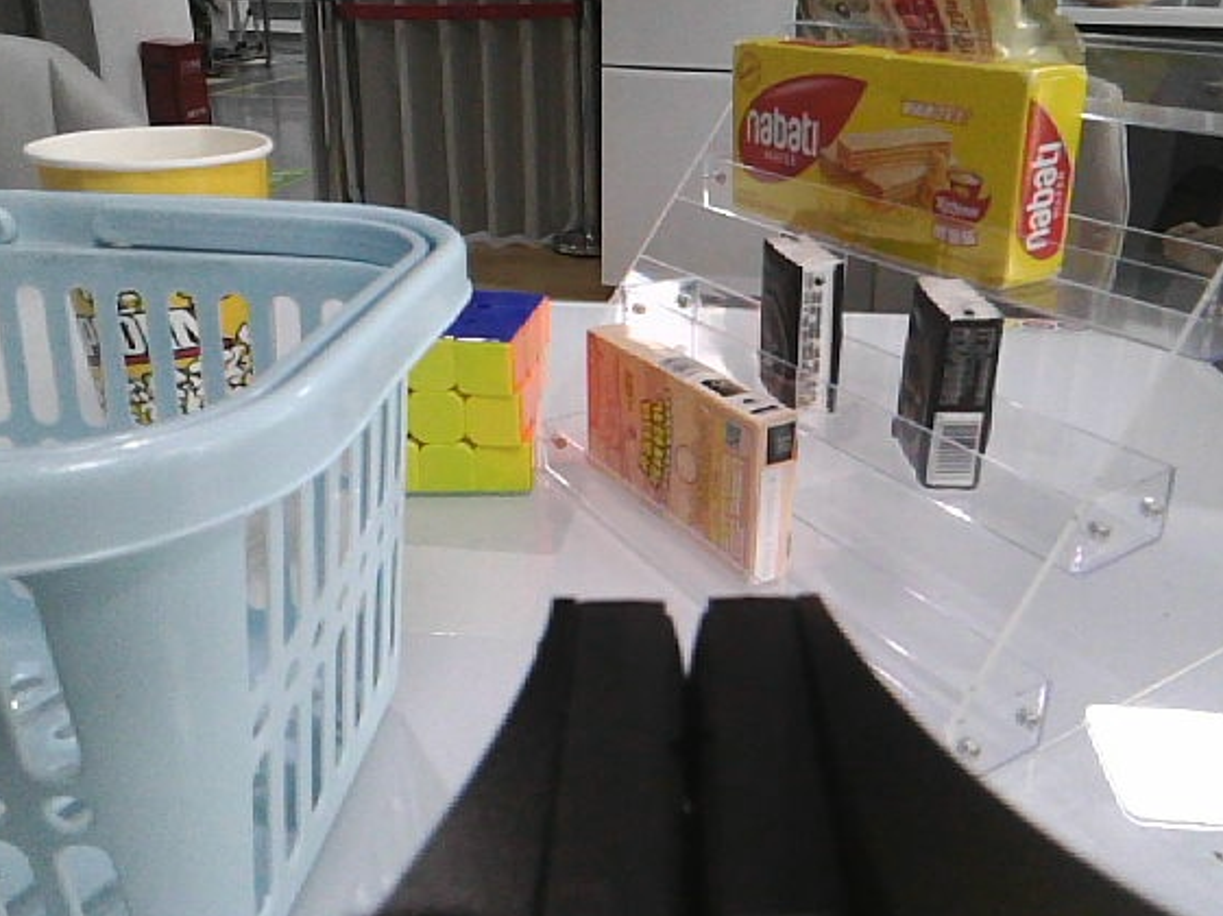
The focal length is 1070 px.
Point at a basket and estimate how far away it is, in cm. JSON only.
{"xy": [186, 574], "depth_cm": 22.0}
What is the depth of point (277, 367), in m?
0.242
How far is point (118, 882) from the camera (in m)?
0.256
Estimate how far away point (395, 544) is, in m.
0.386
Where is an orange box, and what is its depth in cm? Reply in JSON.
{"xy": [931, 162], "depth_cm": 47.4}
